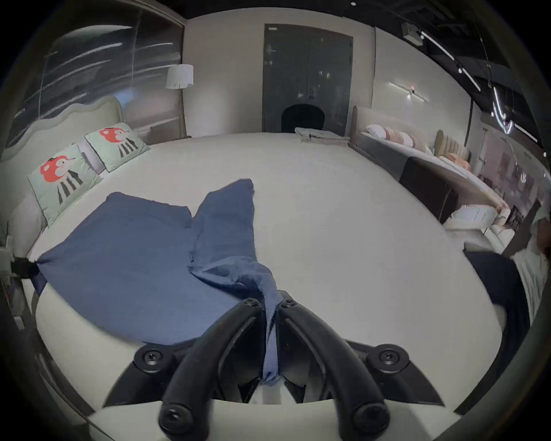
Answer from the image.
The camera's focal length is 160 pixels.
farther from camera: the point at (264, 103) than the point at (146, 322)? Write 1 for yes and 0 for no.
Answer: 1
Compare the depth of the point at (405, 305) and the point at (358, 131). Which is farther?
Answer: point at (358, 131)
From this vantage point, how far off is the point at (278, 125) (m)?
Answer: 2.43
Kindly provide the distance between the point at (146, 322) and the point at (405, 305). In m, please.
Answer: 0.31
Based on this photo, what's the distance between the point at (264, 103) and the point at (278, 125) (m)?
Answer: 0.45
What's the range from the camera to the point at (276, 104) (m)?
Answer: 2.20
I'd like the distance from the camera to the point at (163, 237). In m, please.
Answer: 0.21
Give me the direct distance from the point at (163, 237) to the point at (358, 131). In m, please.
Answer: 2.93
